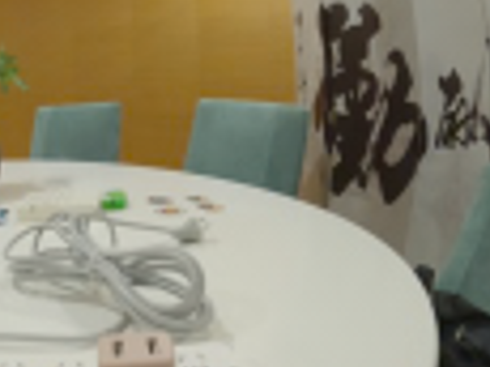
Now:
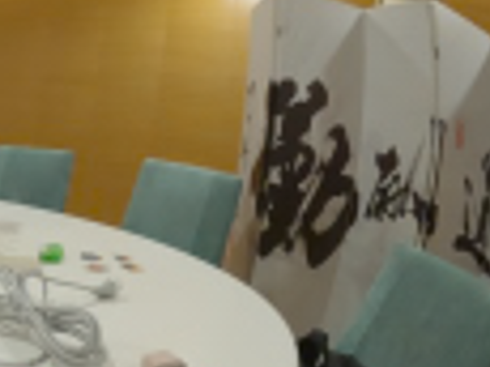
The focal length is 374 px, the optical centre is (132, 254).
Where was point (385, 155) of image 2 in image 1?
[447, 79]
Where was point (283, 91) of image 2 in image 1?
[335, 16]
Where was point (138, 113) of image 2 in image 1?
[180, 61]
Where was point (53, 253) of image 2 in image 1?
[115, 200]
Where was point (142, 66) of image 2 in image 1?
[177, 13]
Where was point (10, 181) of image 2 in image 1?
[55, 140]
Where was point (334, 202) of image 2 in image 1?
[403, 131]
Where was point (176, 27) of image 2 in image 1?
out of view
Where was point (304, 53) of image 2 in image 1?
out of view
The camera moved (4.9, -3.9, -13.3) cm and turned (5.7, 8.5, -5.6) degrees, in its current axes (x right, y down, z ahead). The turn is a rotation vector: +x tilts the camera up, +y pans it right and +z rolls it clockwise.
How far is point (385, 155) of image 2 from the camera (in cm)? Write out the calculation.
Same point in image 1: (447, 79)
Lens distortion: too large to triangulate
Estimated depth ≈ 116.9 cm
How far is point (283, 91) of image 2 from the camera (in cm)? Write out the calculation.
Same point in image 1: (335, 16)
Lens distortion: too large to triangulate
Estimated depth ≈ 128.7 cm
